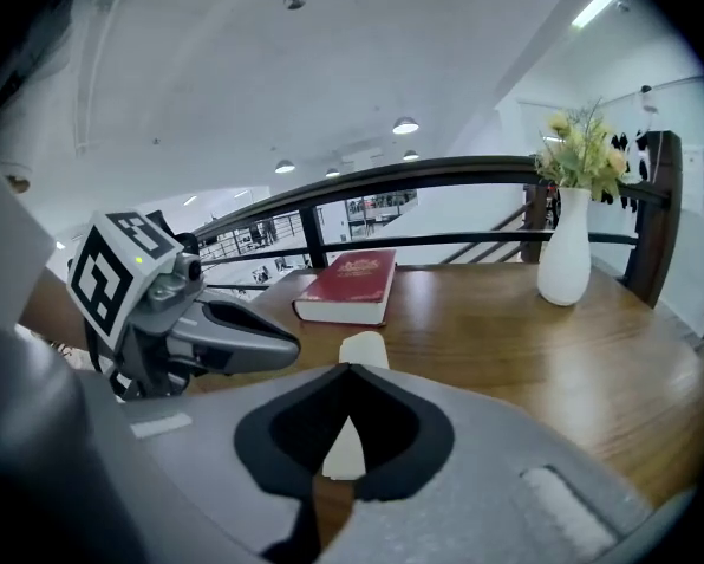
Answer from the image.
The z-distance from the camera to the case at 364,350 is 22.4 centimetres.
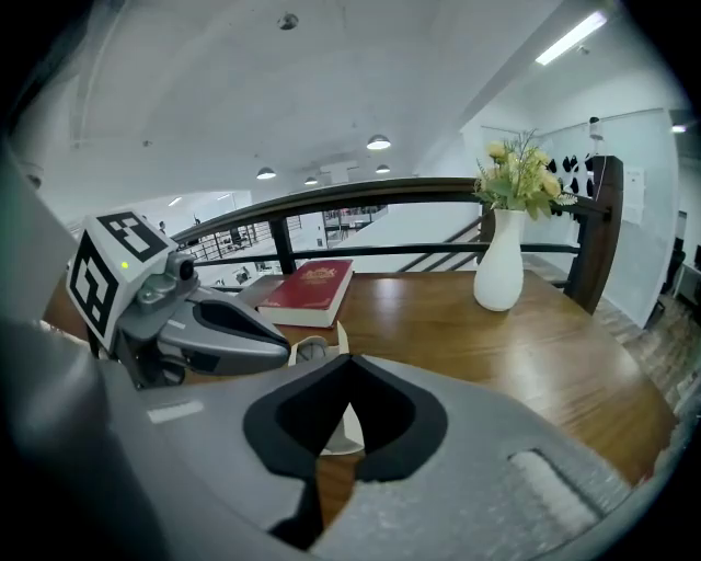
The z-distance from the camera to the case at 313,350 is 24.2 centimetres.
